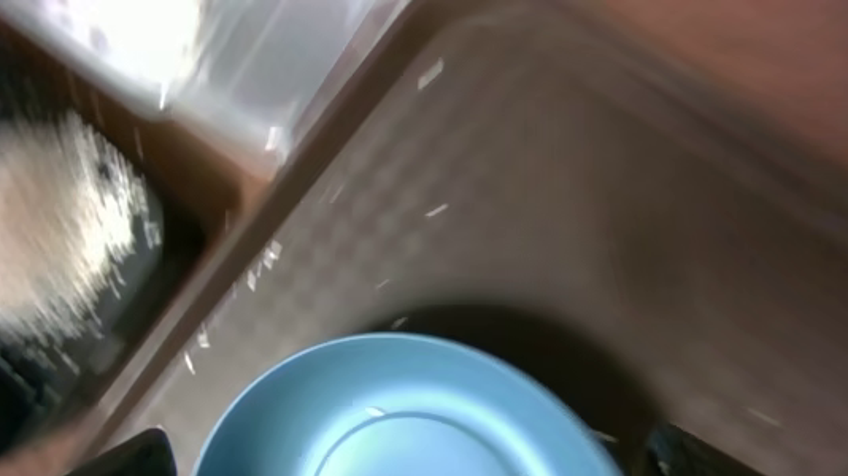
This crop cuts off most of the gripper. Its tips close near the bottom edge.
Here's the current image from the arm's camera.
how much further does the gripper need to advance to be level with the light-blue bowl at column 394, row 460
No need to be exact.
0.13m
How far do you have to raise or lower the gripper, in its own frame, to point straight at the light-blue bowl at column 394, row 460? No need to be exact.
0.12m down
